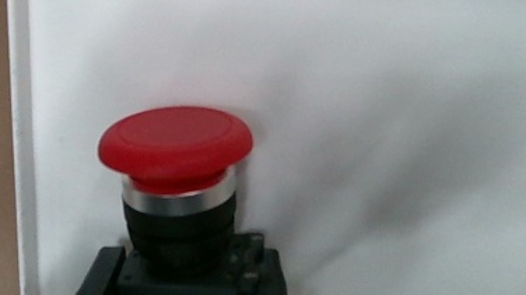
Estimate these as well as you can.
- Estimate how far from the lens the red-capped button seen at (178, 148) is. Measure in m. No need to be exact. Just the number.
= 0.13
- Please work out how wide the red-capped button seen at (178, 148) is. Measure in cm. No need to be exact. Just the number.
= 4
